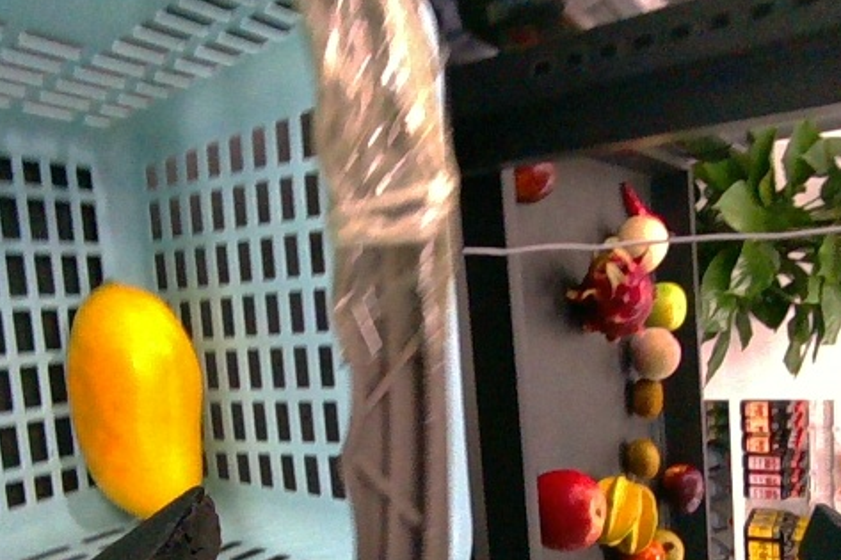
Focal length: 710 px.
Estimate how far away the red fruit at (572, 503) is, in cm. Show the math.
Actual size ≈ 9.0 cm
Edge pixels: (570, 471), (575, 549)
Size in the image = √((575 − 570)² + (549 − 471)²) = 78 px
Distance from the camera = focal length × actual size / size in the image = 710 × 9.0 / 78 = 81.9 cm
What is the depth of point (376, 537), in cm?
9.1
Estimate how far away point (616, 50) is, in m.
0.501
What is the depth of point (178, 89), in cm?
33.7
